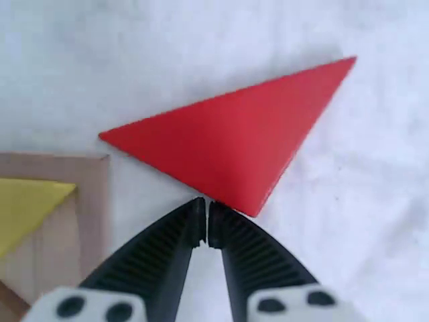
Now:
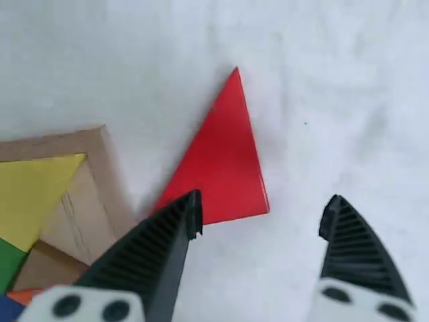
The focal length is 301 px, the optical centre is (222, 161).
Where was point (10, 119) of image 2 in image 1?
out of view
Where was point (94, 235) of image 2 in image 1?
[60, 281]
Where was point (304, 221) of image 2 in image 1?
hidden
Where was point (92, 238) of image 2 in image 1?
[55, 285]
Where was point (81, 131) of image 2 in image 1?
[78, 158]
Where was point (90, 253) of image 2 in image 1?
hidden
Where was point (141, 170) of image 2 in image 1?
[137, 215]
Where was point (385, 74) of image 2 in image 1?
out of view
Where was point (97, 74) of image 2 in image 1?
[116, 99]
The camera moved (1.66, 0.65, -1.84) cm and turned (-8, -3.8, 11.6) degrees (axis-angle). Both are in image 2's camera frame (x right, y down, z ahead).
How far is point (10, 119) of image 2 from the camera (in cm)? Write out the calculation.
Match in image 1: out of view, so can't triangulate
Depth ≈ 14.8 cm
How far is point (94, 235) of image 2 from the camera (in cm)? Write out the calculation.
Match in image 1: (60, 281)
Lens distortion: small
Without the rotation = (60, 281) rotated by (8, 3.8, -11.6) degrees = (113, 257)
Shift in y = 257 − 235 = 22 px
Pixels from centre = 257 − 161 = 96 px
Depth = (focal length × move down − pixels from centre × move ahead) / shift = (301 × 0.65 − 96 × (-1.84)) / 22 = (195.65 − (-176.64)) / 22 = 372.29 / 22 = 16.9 cm
